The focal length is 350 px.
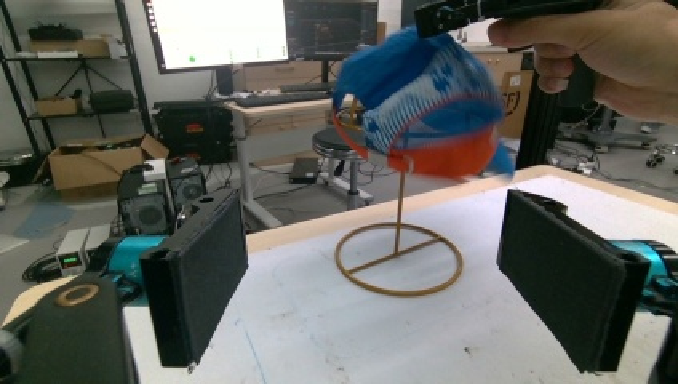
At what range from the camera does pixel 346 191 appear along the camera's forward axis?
2.211 m

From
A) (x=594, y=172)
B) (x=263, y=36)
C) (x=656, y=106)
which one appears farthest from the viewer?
(x=594, y=172)

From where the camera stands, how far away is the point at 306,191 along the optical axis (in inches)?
91.24

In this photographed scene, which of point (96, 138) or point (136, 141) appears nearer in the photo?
point (136, 141)

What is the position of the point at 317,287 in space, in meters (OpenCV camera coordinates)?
(-0.025, 0.108, 0.396)

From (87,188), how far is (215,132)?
95.2cm

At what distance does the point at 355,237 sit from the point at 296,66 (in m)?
2.312

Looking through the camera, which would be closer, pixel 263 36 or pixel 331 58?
pixel 263 36

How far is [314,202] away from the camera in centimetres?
215.8

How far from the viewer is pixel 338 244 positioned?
0.474m

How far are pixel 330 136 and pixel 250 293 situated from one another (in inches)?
39.07

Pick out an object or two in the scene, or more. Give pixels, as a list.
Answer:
- thin wire stand (398,258)
- blue knit hat (424,104)

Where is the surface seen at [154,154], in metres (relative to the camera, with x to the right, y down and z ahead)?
(-1.268, -0.259, 2.367)

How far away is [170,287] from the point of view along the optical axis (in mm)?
69

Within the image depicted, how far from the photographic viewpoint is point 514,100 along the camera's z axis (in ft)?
9.834

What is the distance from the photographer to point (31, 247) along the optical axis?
1.737 metres

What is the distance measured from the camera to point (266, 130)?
196.6cm

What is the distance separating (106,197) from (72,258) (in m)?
1.034
